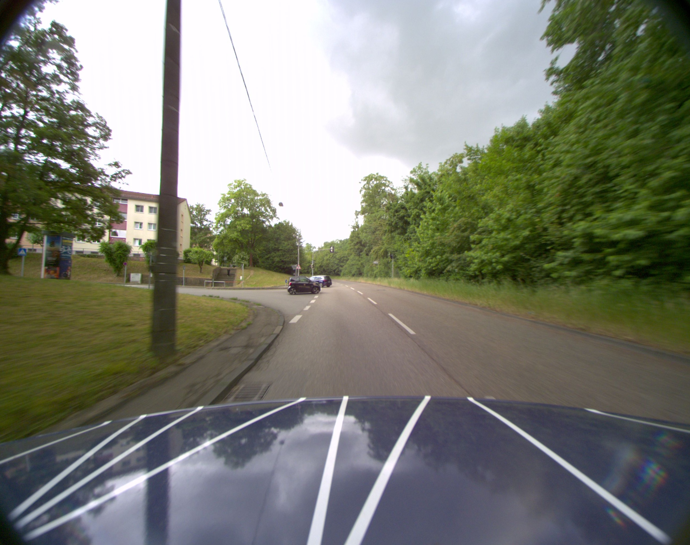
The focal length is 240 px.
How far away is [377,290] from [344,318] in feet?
41.2

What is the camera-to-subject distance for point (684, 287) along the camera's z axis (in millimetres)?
4542

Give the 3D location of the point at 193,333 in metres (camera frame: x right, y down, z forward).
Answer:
(-3.68, 1.39, 5.82)

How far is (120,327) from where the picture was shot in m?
5.33

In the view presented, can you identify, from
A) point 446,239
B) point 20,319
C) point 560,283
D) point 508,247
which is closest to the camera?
point 20,319

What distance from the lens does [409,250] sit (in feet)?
67.9

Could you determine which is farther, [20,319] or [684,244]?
[20,319]

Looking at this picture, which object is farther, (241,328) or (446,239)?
(446,239)

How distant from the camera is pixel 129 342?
183 inches

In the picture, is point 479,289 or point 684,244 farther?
point 479,289

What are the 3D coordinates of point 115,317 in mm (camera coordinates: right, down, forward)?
(-5801, 1055, 6076)

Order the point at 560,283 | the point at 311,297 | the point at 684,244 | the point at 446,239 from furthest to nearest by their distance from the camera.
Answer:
the point at 311,297 → the point at 446,239 → the point at 560,283 → the point at 684,244

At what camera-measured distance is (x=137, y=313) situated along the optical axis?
6959 mm

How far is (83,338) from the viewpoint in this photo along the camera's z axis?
14.6 ft

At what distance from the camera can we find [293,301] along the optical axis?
15.6 meters

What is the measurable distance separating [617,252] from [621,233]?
26.2 inches

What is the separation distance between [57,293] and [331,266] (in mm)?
66516

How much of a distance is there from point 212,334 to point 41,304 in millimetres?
5049

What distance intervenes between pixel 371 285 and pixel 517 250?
21.1 m

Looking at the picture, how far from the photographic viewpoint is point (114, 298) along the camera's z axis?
9032 millimetres

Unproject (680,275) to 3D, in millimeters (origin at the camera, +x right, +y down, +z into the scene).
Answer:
(6550, 10, 4752)

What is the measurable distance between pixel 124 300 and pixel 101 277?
3283 cm

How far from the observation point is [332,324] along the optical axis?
26.5ft
